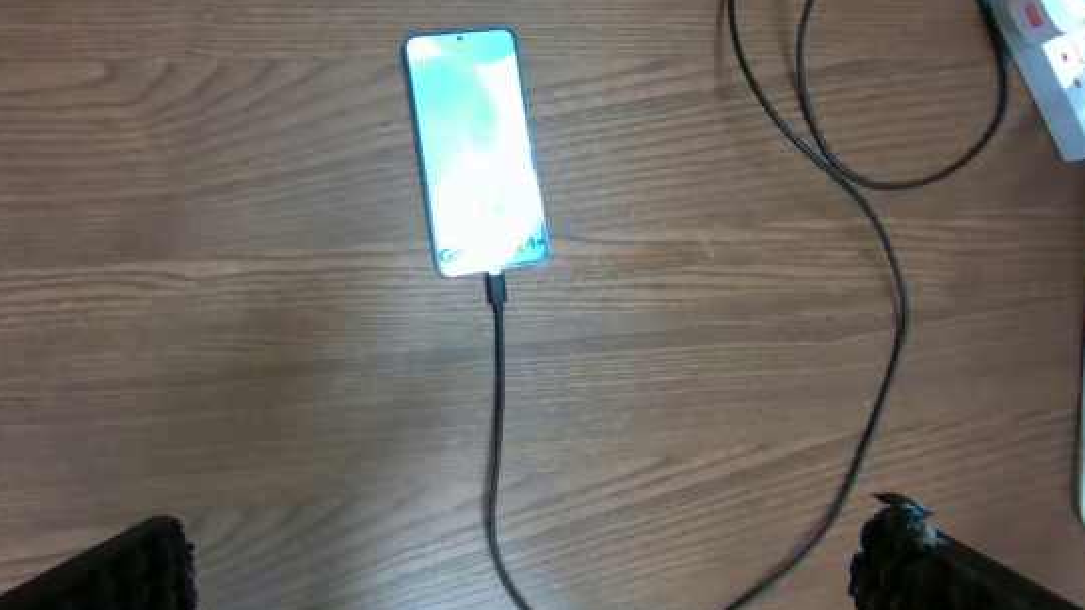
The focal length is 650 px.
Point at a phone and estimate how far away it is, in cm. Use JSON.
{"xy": [490, 233], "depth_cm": 43.5}
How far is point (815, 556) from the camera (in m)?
0.497
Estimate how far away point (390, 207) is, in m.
0.430
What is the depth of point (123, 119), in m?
0.399
